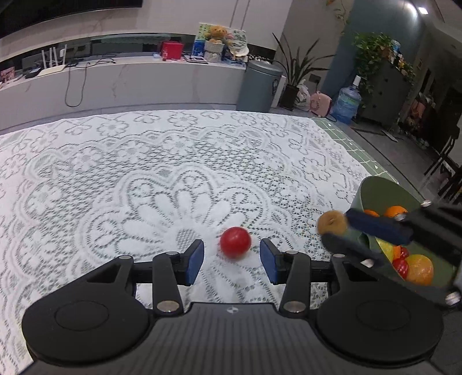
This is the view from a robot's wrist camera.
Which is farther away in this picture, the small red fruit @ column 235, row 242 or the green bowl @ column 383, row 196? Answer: The green bowl, I'd say.
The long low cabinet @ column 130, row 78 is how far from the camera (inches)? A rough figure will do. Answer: Around 44 in.
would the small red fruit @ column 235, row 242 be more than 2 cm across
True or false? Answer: True.
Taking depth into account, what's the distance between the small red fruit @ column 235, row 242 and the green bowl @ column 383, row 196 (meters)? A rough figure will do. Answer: Just about 0.24 m.
